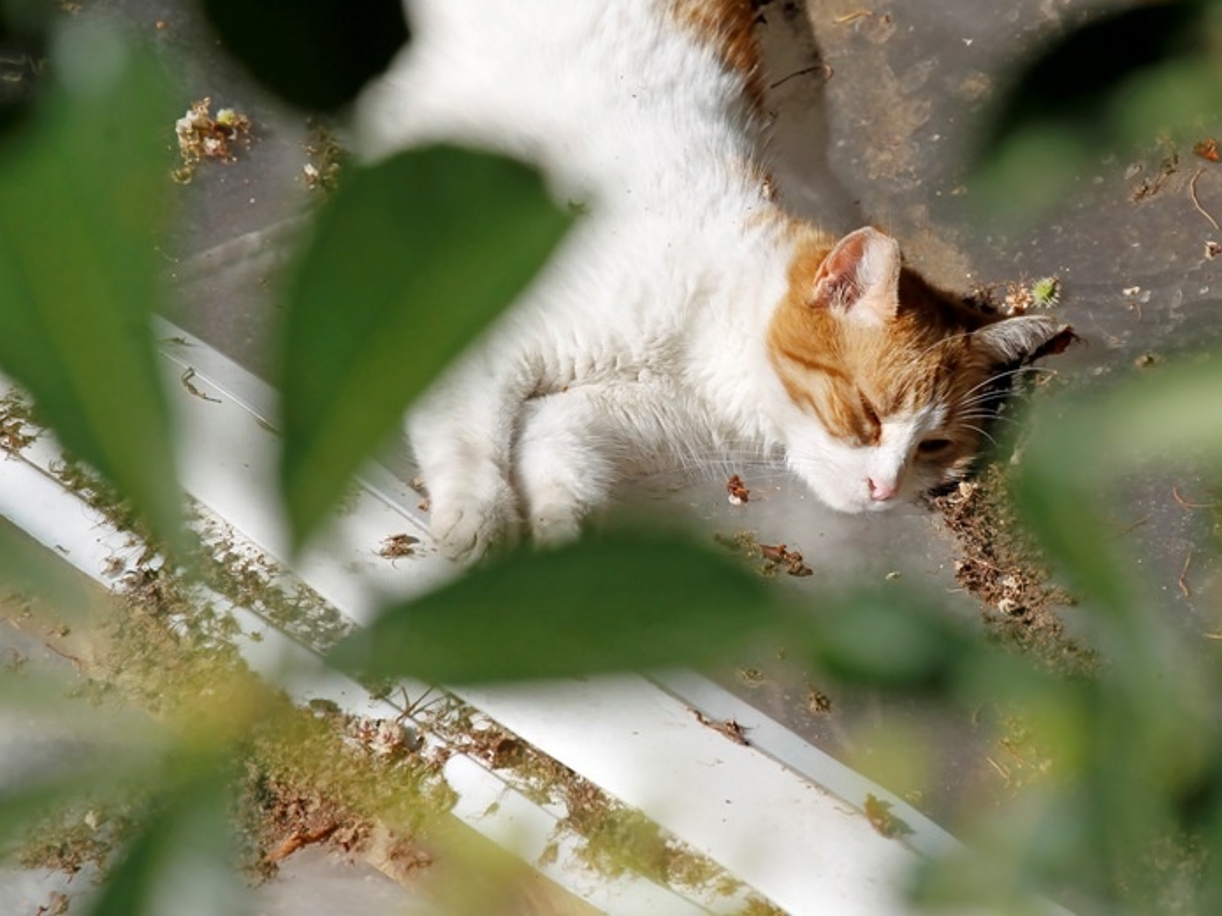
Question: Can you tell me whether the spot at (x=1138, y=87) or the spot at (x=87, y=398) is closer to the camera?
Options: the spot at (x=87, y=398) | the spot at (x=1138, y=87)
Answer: the spot at (x=87, y=398)

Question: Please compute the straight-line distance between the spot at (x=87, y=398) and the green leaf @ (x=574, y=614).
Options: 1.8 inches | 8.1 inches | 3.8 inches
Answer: 3.8 inches

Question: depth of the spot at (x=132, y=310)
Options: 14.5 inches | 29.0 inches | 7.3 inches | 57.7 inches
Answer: 14.5 inches

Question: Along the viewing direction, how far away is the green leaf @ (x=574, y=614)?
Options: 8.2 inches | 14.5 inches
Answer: 14.5 inches

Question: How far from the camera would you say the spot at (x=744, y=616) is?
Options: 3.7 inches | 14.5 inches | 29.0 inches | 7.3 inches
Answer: 14.5 inches

